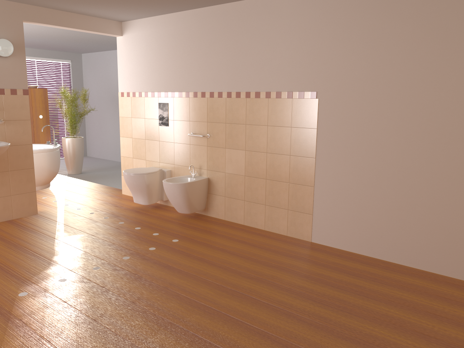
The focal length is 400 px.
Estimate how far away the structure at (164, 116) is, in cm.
485.5
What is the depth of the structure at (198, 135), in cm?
449.2
